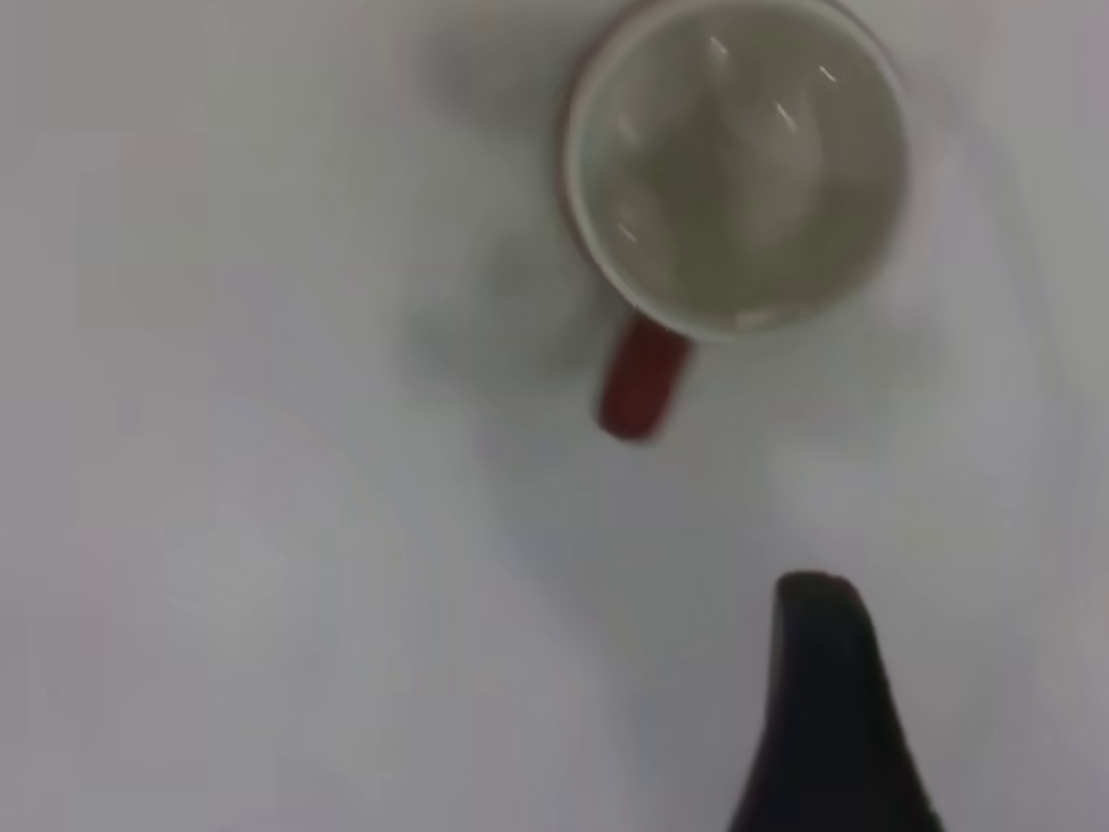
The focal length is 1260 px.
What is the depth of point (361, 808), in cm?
41.4
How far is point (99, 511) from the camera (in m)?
0.40
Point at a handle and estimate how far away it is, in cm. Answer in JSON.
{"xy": [647, 367], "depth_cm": 36.9}
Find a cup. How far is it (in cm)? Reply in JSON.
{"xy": [733, 124], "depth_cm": 36.3}
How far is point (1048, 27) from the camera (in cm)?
36.5
